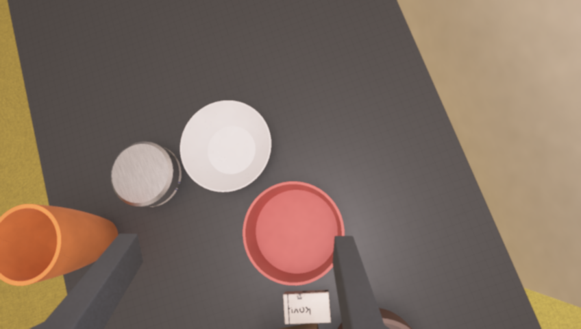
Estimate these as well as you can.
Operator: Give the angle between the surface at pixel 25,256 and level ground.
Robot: 85°
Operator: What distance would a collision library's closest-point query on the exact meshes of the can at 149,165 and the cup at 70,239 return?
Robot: 3 centimeters
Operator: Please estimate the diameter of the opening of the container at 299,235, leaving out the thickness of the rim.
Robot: 11 centimeters
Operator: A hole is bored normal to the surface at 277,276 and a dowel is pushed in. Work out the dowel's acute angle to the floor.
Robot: 4°
